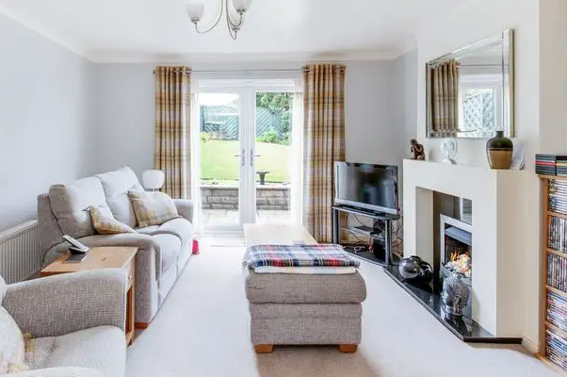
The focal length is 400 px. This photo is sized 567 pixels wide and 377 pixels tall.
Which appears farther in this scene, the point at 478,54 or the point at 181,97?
the point at 181,97

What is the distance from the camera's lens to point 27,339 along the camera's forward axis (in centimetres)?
163

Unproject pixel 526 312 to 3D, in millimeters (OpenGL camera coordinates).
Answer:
(1509, -775, -2894)

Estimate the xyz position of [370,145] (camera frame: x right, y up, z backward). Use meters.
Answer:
(1.08, 0.57, -5.38)

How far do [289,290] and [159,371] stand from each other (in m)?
0.88

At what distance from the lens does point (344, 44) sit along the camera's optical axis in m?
4.79

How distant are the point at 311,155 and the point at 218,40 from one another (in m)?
1.86

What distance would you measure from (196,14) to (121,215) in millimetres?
1999

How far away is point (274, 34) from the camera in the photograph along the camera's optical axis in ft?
13.7

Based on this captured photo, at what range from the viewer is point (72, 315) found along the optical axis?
68.7 inches

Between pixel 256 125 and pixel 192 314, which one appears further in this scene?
pixel 256 125

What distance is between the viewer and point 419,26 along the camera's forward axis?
4.09 m

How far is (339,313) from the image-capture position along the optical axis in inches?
102

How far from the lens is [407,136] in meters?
5.18

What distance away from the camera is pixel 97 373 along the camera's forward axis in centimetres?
115

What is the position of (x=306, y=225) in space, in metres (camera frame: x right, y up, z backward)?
(0.25, -0.46, -5.27)

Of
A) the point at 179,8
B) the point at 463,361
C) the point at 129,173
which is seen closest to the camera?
the point at 463,361

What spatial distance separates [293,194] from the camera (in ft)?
17.9

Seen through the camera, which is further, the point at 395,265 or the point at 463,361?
the point at 395,265

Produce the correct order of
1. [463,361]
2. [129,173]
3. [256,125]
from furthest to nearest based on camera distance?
[256,125] → [129,173] → [463,361]

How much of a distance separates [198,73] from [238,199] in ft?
5.77

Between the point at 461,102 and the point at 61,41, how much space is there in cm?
393

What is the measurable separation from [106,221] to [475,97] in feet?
9.94
